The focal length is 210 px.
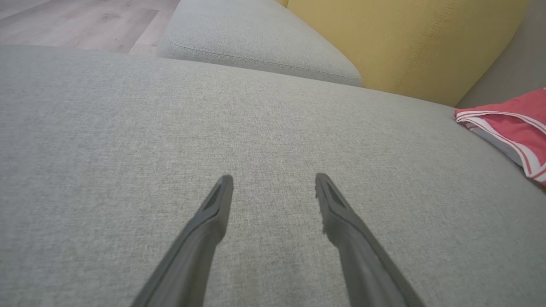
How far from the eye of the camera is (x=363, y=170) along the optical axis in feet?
0.62

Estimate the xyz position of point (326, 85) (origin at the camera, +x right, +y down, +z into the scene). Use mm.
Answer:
(89, -127, 340)

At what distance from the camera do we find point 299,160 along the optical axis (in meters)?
0.18

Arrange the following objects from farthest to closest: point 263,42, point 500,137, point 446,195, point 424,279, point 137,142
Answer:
point 263,42 > point 500,137 > point 446,195 > point 137,142 > point 424,279

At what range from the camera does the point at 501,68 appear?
567 millimetres

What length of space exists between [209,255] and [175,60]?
11.94 inches

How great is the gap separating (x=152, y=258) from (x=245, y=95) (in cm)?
18.7

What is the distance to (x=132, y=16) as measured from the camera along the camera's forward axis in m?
1.50

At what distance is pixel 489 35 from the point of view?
0.49 metres

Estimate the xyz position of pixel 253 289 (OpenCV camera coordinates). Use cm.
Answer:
(-1.0, 6.6, 10.7)

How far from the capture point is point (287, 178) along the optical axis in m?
0.16

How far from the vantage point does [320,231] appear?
0.14 meters

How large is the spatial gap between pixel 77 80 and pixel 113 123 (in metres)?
0.09

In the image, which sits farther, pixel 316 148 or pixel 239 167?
pixel 316 148

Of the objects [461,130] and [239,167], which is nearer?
[239,167]

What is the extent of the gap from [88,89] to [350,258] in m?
0.25

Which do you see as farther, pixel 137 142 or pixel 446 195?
pixel 446 195

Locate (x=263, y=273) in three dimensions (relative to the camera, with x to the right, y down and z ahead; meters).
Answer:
(-0.005, 0.060, 0.113)

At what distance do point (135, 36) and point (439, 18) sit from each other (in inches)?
59.81

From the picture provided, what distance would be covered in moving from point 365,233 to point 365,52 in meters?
0.75

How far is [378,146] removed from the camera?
0.732 feet

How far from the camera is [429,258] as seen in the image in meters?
0.14

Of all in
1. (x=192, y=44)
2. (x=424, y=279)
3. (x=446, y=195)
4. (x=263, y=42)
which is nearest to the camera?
(x=424, y=279)
